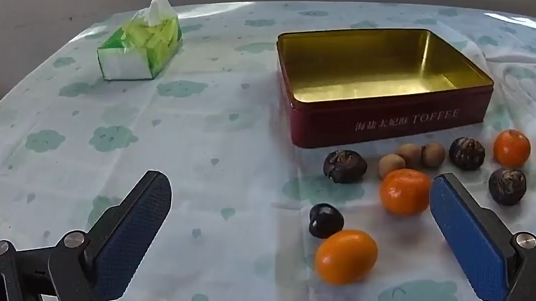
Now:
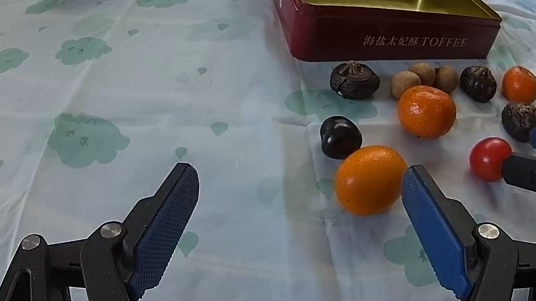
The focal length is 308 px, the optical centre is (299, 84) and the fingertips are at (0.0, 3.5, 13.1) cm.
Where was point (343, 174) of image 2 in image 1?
[321, 253]
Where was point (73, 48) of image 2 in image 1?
[104, 135]
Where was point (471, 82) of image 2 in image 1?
[458, 154]
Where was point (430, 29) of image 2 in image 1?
[419, 107]
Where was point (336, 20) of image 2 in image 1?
[327, 113]
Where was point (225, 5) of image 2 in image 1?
[236, 94]
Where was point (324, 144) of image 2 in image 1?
[311, 226]
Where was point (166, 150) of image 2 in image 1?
[184, 231]
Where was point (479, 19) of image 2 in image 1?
[470, 88]
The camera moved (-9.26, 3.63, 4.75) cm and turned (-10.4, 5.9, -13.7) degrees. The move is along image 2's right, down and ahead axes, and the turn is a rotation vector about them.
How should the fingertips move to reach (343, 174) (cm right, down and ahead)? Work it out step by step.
In image 1: (321, 253)
Lens distortion: too large to triangulate
Depth ≈ 14.8 cm
Right of the camera ≈ 2.2 cm
Down from the camera ≈ 4.5 cm
From the fingertips = (right, down, depth) − fingertips = (2.2, 4.5, 14.8) − (0.0, 3.5, 13.1) = (2.2, 1.0, 1.7) cm
Is that point where the fingertips would close? maybe
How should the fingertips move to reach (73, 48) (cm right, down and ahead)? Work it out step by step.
In image 1: (104, 135)
Lens distortion: too large to triangulate
Depth ≈ 23.7 cm
Right of the camera ≈ -21.8 cm
Down from the camera ≈ -3.5 cm
From the fingertips = (right, down, depth) − fingertips = (-21.8, -3.5, 23.7) − (0.0, 3.5, 13.1) = (-21.8, -7.0, 10.6) cm
Is that point where the fingertips would close? no
